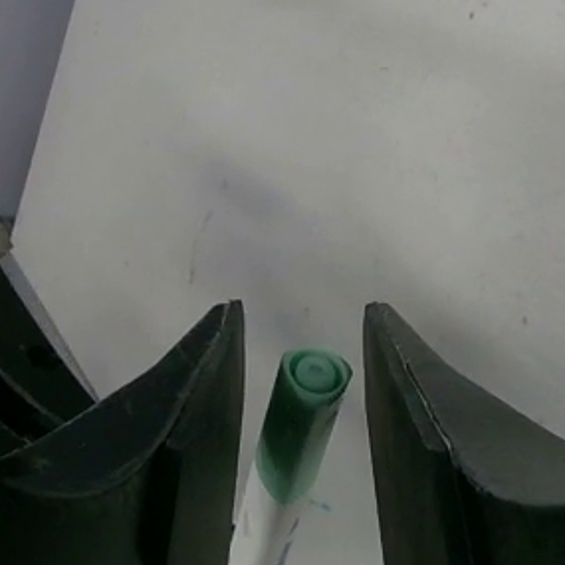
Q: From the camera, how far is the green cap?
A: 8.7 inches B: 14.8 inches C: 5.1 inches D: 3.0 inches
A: C
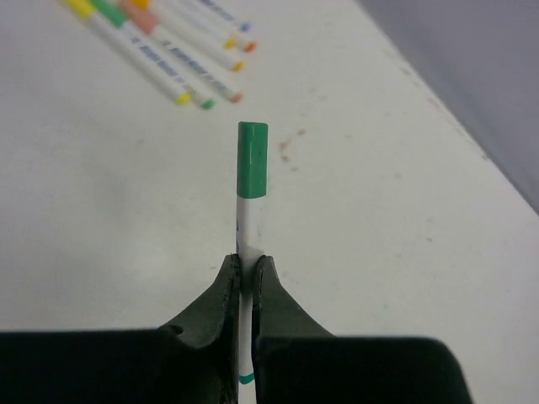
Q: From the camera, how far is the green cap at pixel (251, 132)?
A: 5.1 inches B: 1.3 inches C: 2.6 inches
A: A
